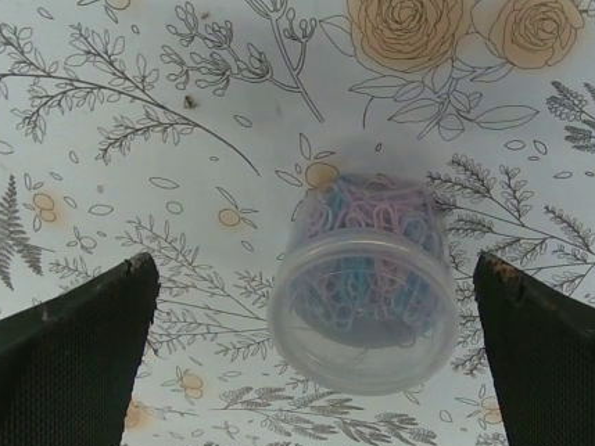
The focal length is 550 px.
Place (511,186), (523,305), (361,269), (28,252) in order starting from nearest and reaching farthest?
1. (523,305)
2. (361,269)
3. (511,186)
4. (28,252)

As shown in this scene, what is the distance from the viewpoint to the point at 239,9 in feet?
0.581

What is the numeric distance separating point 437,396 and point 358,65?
0.158 metres

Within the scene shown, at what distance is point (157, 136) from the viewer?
20.5 cm

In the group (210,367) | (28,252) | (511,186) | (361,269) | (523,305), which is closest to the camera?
(523,305)

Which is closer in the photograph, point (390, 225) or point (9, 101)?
point (390, 225)

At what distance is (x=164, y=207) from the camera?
22.1cm

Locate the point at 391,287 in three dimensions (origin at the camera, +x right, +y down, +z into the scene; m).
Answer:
(0.029, 0.019, 0.165)

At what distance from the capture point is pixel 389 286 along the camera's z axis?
0.165 metres

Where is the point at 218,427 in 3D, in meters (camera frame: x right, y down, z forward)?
(-0.040, 0.104, 0.285)

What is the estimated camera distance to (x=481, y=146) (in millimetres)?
189

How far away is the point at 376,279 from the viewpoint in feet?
0.544

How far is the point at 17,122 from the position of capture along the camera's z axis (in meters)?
0.211

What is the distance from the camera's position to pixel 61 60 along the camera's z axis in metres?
0.195

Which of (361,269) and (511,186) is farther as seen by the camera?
(511,186)

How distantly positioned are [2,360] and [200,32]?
0.132 metres

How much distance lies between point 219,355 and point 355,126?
13.0cm

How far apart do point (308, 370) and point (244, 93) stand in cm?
9.7

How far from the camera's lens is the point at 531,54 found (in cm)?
17.1

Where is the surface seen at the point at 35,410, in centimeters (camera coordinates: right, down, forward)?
(-4.3, 3.1, 9.2)

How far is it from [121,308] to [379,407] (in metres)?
0.171

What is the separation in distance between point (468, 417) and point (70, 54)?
231 millimetres
